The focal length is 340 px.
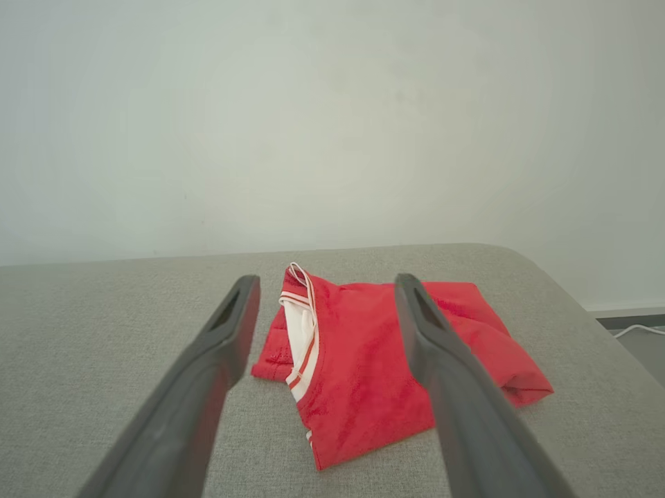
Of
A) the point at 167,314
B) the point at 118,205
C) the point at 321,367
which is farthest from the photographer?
the point at 118,205

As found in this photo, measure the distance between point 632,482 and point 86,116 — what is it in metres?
0.805

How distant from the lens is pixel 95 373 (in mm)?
288

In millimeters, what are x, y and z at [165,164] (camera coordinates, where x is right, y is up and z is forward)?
(-299, 150, 604)

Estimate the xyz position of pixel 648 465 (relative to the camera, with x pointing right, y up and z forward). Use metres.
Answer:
(0.211, -0.146, 0.213)

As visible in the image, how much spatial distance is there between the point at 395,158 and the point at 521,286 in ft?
1.006

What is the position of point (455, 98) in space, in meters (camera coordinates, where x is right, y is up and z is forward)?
(0.203, 0.249, 0.554)

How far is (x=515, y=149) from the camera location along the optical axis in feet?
1.940

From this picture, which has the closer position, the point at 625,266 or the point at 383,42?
the point at 383,42

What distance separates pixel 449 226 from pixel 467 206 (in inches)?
1.93

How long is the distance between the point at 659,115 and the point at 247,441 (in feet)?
2.645

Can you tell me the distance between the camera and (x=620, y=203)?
0.637 metres

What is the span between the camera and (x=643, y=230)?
662 mm

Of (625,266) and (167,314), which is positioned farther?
(625,266)

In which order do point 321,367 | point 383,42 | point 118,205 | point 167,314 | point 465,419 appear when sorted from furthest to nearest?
point 118,205, point 383,42, point 167,314, point 321,367, point 465,419

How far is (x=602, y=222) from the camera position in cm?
65.5

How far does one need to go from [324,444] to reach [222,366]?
0.554 feet

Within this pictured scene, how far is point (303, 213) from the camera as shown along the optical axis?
25.36 inches

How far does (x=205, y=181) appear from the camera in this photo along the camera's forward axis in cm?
61.8

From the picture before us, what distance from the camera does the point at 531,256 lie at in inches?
27.06

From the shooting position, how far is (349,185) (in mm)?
620

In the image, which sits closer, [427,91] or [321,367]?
[321,367]

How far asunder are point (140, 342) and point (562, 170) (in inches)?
27.85
